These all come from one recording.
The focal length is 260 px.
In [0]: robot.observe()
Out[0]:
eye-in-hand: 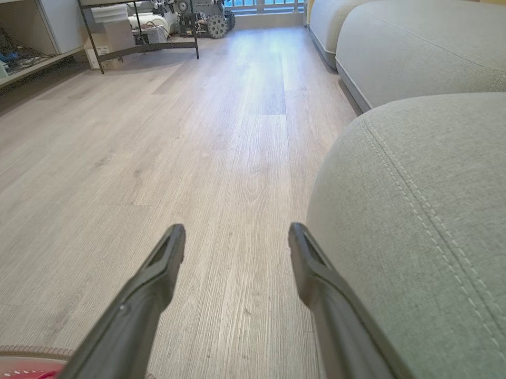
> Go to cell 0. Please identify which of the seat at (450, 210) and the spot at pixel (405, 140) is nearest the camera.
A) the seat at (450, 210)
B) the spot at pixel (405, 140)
A) the seat at (450, 210)
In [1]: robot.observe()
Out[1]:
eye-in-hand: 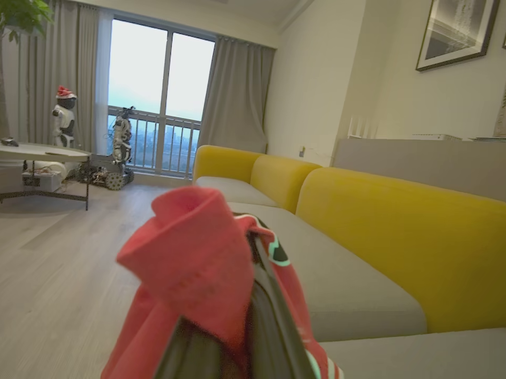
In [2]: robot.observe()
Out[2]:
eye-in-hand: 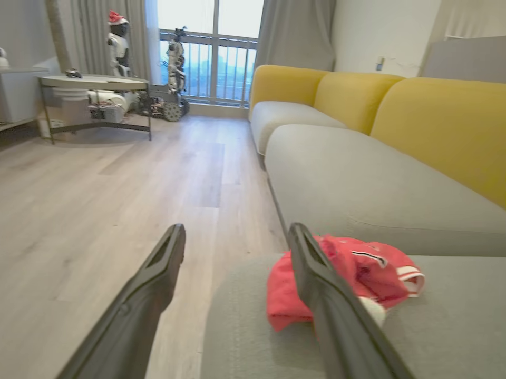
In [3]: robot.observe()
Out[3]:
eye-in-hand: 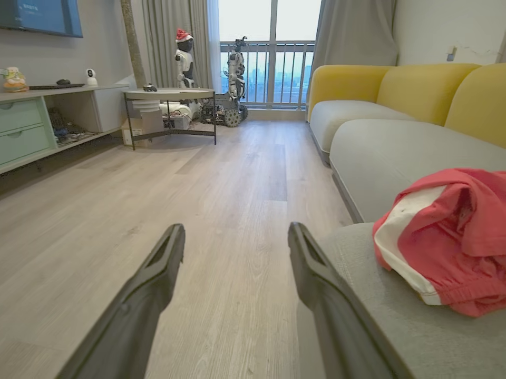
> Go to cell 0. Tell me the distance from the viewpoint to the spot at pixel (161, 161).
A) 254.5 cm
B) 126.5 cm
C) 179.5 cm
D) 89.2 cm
D) 89.2 cm
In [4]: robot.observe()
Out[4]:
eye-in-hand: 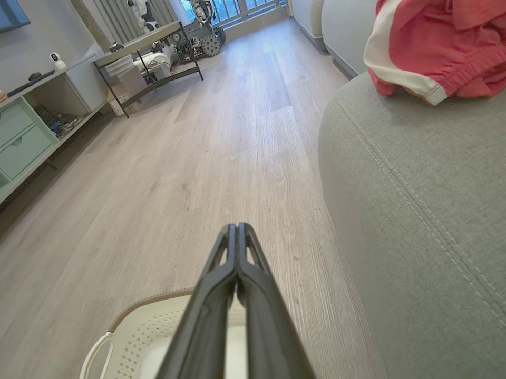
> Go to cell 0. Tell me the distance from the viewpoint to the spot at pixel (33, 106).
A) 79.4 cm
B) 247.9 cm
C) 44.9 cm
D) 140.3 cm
D) 140.3 cm
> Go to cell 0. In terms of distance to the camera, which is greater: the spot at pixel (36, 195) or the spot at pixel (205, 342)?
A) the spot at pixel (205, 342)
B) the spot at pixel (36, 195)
B) the spot at pixel (36, 195)
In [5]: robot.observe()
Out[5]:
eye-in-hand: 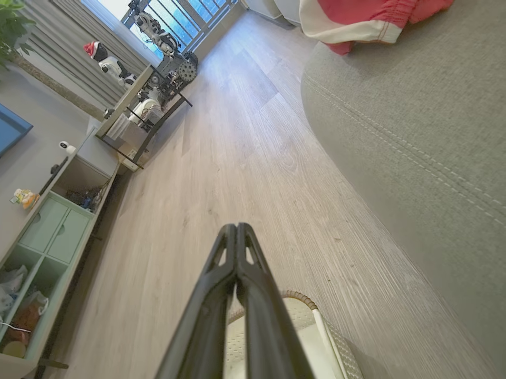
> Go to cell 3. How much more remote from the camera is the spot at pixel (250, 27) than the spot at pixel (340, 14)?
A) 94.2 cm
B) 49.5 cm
B) 49.5 cm
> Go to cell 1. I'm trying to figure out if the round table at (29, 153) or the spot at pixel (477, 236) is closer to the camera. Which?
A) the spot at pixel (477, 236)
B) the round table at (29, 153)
A) the spot at pixel (477, 236)
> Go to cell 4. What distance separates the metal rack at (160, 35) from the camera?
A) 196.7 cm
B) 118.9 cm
A) 196.7 cm
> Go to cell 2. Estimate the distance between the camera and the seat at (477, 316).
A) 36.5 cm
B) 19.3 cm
A) 36.5 cm
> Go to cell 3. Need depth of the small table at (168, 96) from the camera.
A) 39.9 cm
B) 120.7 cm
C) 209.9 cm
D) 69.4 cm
C) 209.9 cm
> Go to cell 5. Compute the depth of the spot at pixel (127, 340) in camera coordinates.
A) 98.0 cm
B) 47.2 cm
A) 98.0 cm
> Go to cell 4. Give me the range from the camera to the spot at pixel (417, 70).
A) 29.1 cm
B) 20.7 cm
A) 29.1 cm
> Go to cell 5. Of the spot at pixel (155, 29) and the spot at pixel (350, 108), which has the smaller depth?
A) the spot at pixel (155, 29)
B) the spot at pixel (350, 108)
B) the spot at pixel (350, 108)
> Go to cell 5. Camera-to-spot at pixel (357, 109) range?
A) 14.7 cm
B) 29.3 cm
B) 29.3 cm
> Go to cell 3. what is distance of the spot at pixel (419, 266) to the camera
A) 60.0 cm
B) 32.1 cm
B) 32.1 cm
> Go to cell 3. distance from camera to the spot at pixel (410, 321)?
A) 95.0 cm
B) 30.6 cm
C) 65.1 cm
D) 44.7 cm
B) 30.6 cm
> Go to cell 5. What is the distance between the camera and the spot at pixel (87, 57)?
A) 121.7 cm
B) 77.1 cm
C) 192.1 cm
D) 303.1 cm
D) 303.1 cm
